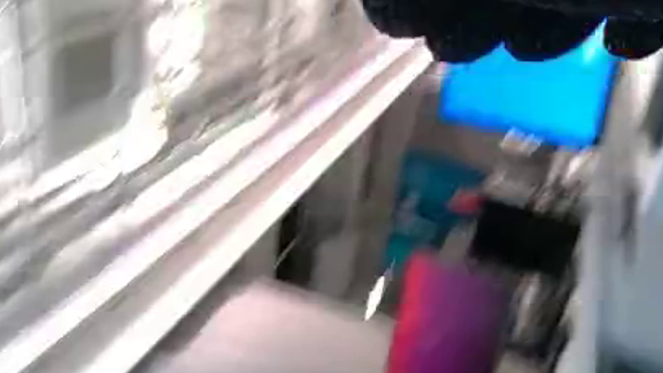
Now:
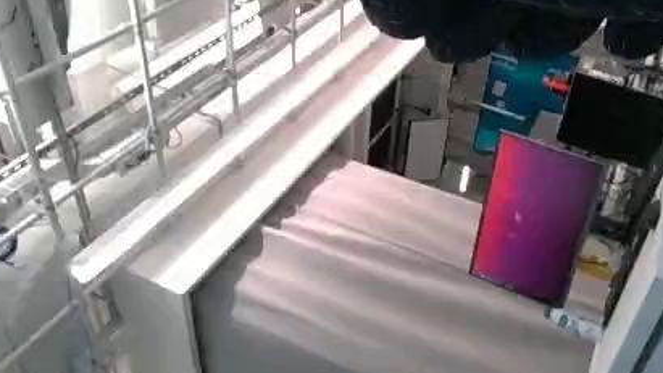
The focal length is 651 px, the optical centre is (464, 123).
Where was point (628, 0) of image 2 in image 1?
on the gripper
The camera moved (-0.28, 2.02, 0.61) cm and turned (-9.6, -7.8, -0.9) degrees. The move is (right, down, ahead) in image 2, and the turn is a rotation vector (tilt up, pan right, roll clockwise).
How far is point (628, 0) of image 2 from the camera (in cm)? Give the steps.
Match in image 1: it moves with the camera, so can't triangulate
Depth ≈ 7.2 cm
